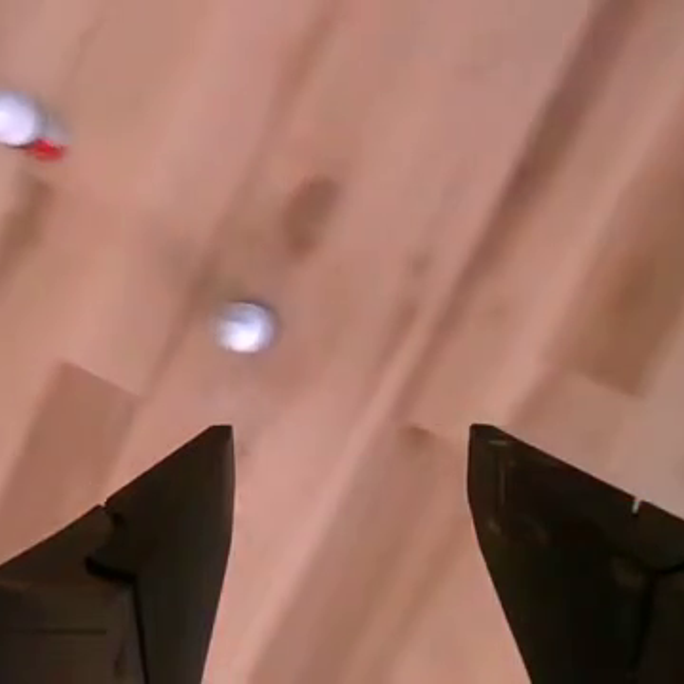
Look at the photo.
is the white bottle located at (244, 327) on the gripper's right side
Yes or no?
No.
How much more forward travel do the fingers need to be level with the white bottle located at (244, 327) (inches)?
Around 4.1 in forward.
